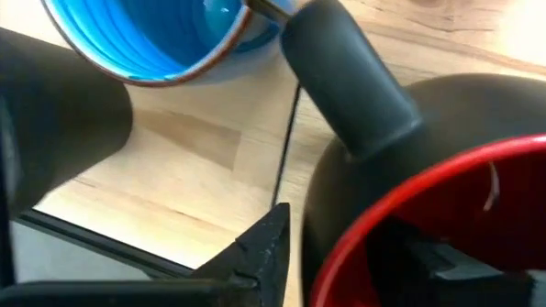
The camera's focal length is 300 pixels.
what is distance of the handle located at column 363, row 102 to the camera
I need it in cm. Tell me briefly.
7.2 cm from the camera.
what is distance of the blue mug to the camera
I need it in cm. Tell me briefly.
14.3 cm from the camera.
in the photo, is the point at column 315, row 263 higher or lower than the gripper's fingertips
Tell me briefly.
The point at column 315, row 263 is lower in the photo.
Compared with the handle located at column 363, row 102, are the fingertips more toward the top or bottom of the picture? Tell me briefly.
The fingertips are closer to the bottom edge than the handle located at column 363, row 102.
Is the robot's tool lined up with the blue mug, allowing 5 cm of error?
No
